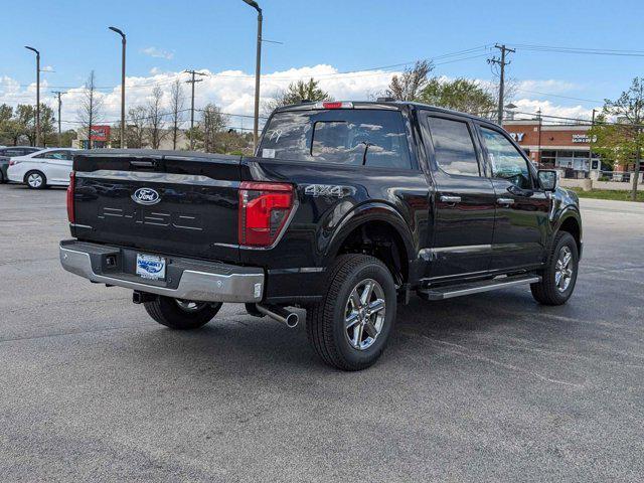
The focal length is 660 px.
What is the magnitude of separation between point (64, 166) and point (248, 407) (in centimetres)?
2296

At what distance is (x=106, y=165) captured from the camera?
4656mm

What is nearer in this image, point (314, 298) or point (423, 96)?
point (314, 298)

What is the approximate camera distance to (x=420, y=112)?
17.8 ft

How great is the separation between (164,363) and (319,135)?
2319 mm

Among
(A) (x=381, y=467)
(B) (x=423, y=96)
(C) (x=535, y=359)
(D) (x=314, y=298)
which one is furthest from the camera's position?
(B) (x=423, y=96)

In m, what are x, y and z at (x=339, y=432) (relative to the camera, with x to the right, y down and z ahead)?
(0.10, 1.05, 3.62)

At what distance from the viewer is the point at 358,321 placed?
4652 millimetres

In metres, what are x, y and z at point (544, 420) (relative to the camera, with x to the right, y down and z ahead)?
(1.32, 1.06, 3.90)

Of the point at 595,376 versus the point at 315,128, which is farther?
the point at 315,128

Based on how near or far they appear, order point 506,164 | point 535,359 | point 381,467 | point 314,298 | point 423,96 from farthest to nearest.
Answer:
point 423,96, point 506,164, point 535,359, point 314,298, point 381,467

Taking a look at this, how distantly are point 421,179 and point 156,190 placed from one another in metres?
2.06

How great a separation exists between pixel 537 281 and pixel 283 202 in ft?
12.3

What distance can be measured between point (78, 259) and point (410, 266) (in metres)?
2.44

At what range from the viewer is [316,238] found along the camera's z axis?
4262 millimetres

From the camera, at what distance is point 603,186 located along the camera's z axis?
49.0 metres

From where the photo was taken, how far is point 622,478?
3.19 m

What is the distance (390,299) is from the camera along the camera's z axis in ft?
15.9

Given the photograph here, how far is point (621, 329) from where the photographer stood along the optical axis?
20.6 ft

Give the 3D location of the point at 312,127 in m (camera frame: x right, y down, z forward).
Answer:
(-0.08, -1.00, 5.75)

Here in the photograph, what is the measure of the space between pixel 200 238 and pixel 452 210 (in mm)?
2238

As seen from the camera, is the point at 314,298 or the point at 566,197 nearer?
the point at 314,298

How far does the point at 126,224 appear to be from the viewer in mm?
4562
